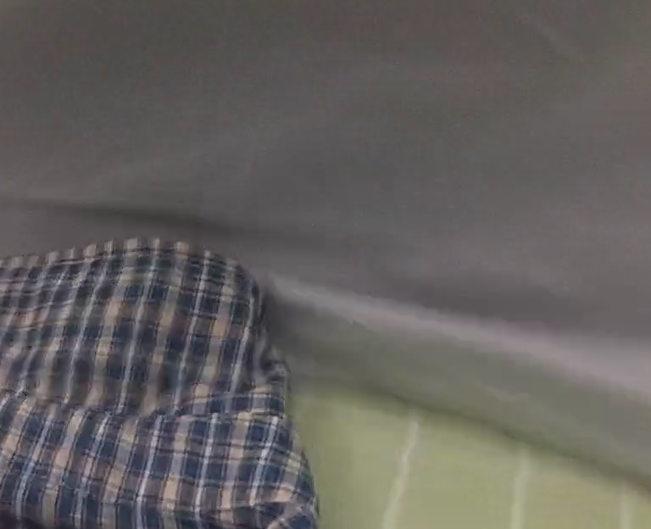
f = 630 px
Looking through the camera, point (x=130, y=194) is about 7.9 in away.
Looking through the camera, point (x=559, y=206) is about 6.6 in away.
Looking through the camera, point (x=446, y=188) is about 7.0 in away.
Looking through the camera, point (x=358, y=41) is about 6.3 in away.
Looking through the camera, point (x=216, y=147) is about 7.3 in away.
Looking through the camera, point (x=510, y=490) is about 7.5 in away.
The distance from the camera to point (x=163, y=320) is 8.3 in.
